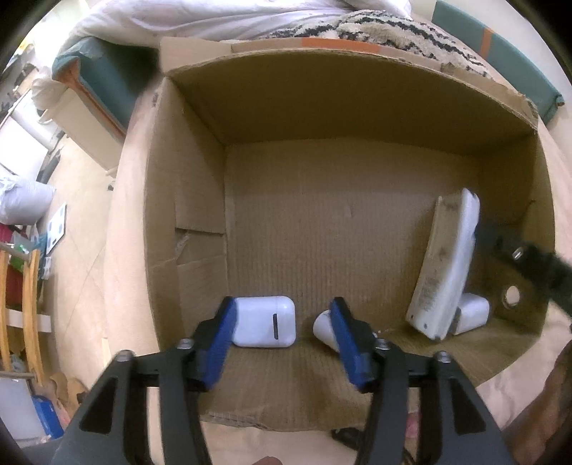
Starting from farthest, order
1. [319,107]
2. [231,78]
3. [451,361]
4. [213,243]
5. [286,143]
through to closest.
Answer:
[286,143] → [213,243] → [319,107] → [231,78] → [451,361]

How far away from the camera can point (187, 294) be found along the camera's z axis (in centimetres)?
11.2

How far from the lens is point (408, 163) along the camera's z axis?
17.3cm

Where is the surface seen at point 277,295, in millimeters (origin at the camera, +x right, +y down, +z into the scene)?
(-5, 43, 179)

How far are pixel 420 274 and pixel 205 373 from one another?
18.9 centimetres

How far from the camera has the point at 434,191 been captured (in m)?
0.172

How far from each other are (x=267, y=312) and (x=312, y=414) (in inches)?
3.40

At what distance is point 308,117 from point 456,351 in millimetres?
213

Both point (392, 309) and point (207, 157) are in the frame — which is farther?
point (392, 309)

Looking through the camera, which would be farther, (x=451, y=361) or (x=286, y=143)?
(x=286, y=143)

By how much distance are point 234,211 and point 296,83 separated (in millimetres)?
114

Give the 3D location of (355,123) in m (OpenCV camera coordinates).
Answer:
(0.055, -0.093, 0.146)

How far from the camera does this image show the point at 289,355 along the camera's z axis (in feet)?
0.511

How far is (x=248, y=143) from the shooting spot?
17.9cm

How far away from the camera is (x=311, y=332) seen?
0.176m

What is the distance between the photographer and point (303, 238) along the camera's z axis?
0.180 m

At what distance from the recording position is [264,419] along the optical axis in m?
0.087

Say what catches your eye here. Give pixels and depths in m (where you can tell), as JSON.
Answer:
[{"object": "long white remote", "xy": [445, 264], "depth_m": 0.144}, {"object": "black-and-white patterned blanket", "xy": [393, 28]}, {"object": "white adapter", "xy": [471, 315]}, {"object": "white earbud case", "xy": [263, 321], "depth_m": 0.162}, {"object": "open cardboard box", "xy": [357, 118], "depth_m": 0.139}]
